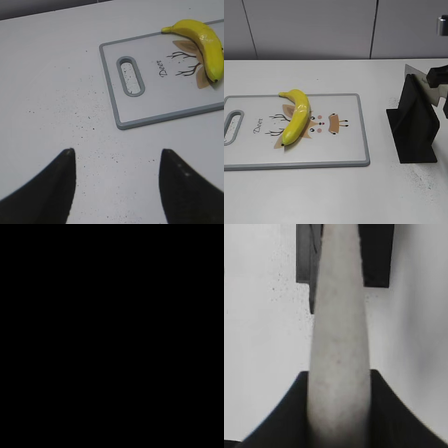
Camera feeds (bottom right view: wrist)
How far does the pale knife handle @ 340,334 lie from the point of view of this shot? Tell me briefly. Answer: Somewhere near 9.6 cm.
From this vantage point, how far off is pixel 403,247? Tell me briefly. Answer: 25.8 cm or so.
In this image, which is closer: pixel 321,428 or pixel 389,275? Tell me briefly. Answer: Pixel 321,428, by the look of it.
depth of pixel 342,419
Answer in a sentence. Answer: That's 8.8 cm.
When you look at this photo, can you tell me which of the two, pixel 249,336 or pixel 290,440, is positioned farther away from the camera that took it? Answer in a sentence. Answer: Pixel 249,336 is further away.
Tell me how far into the scene pixel 378,249 sits, measured from the camera. Tell me briefly. Answer: Approximately 25.6 cm.
